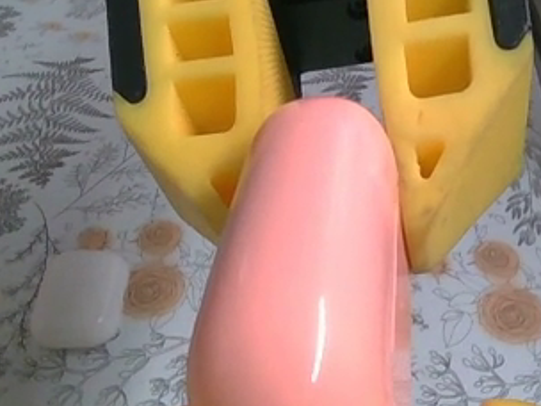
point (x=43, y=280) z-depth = 39.5 centimeters
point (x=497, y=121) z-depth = 10.6 centimeters
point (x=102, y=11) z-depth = 63.9 centimeters
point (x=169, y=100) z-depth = 11.5 centimeters
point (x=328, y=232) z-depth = 7.8 centimeters
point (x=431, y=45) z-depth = 11.0 centimeters
